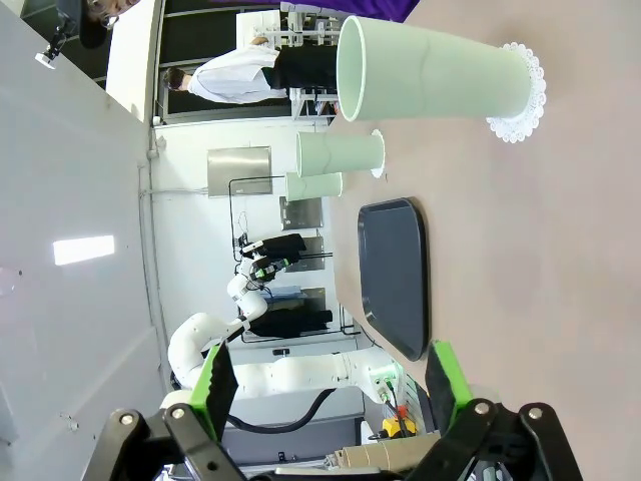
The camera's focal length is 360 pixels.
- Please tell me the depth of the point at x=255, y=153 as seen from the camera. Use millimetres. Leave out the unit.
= 4349
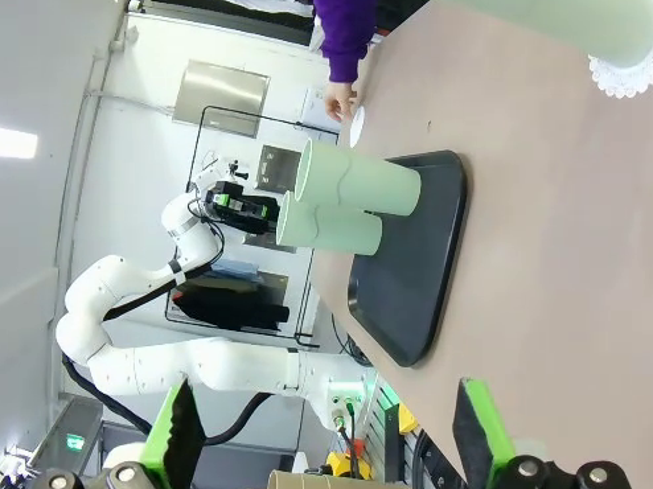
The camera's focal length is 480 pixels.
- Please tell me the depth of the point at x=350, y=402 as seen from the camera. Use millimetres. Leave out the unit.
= 1040
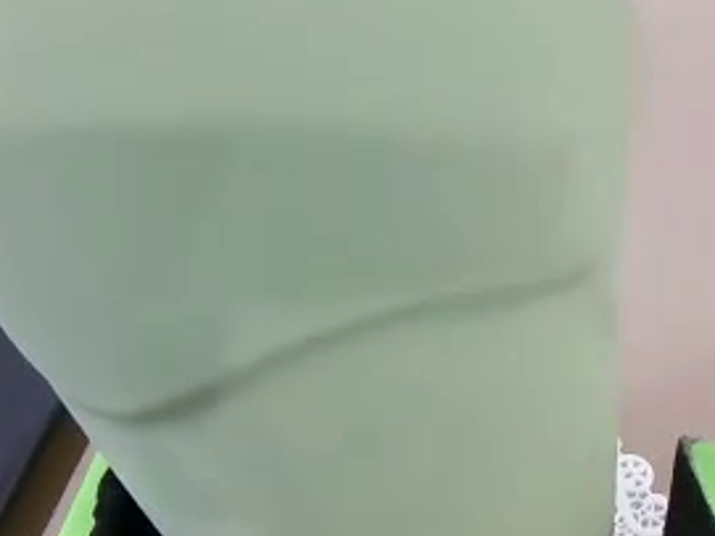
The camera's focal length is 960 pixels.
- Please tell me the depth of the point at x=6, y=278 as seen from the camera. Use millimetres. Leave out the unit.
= 71
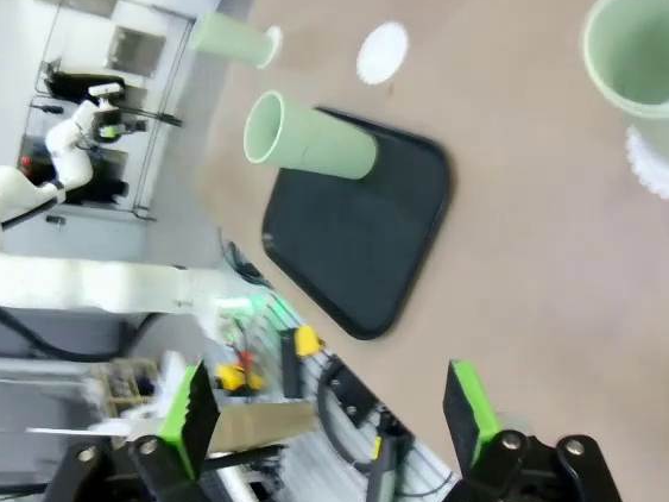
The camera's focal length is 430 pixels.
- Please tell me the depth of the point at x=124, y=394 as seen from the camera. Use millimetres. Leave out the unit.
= 3031
